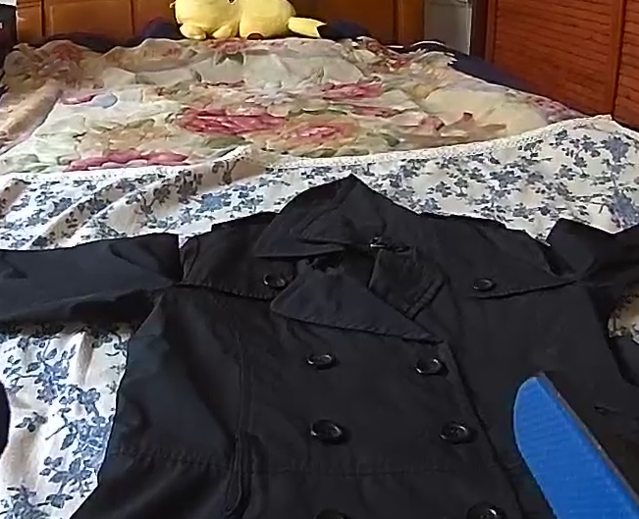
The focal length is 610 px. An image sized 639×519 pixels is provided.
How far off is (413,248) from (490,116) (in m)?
0.59

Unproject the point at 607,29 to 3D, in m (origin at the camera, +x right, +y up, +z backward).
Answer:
(0.702, 0.528, -1.256)

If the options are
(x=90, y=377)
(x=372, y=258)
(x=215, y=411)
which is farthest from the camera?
(x=372, y=258)

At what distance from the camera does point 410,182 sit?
912 millimetres

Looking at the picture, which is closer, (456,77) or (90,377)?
(90,377)

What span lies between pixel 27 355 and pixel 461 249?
0.47 m

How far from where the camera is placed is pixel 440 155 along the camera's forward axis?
100.5cm

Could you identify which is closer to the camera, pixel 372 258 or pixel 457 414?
pixel 457 414

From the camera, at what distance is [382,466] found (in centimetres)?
38.3

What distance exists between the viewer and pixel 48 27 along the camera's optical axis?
1.78m

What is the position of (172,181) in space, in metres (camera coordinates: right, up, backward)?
(-0.208, 0.109, -0.833)

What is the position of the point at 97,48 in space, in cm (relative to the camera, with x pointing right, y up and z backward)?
(-67.7, 64.3, -168.5)

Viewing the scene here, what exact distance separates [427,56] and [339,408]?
161.1 cm

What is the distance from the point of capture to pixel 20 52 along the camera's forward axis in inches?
59.95

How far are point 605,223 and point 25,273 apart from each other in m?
0.74

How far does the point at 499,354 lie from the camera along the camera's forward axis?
1.698 ft

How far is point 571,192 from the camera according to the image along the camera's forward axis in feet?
2.85

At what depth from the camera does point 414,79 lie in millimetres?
1566

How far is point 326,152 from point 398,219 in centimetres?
34.1

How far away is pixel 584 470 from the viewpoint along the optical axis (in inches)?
3.47

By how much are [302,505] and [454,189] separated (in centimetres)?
63.3

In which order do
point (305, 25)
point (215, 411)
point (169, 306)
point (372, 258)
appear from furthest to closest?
point (305, 25)
point (372, 258)
point (169, 306)
point (215, 411)

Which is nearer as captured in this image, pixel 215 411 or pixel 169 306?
pixel 215 411
